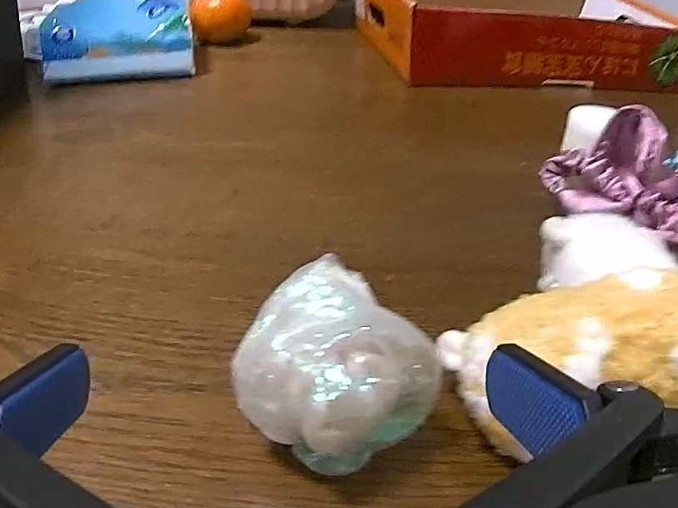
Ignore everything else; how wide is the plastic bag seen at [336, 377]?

I'd estimate 6.1 centimetres.

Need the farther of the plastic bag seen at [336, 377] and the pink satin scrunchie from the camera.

the pink satin scrunchie

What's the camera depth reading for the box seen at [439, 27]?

It's roughly 49.6 centimetres from the lens.

